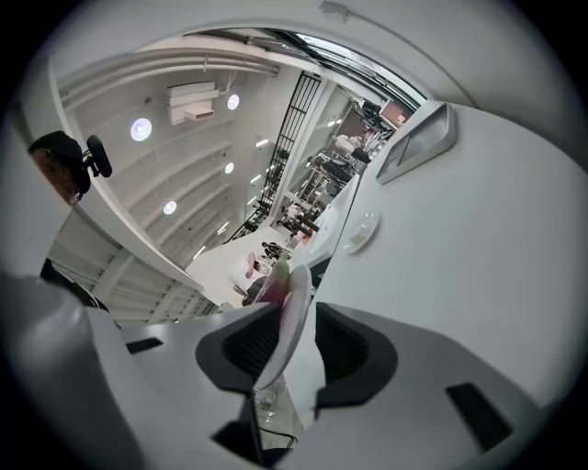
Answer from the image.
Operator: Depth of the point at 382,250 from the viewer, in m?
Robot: Somewhere near 0.277 m.
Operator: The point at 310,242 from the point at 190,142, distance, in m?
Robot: Straight line: 4.649 m.
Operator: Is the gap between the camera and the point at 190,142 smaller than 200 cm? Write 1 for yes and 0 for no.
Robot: 0
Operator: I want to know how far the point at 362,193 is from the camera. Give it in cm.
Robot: Looks like 65.7 cm.
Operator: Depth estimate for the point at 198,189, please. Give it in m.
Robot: Somewhere near 4.291 m.
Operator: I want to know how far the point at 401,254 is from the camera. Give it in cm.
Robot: It's 21.9 cm away.
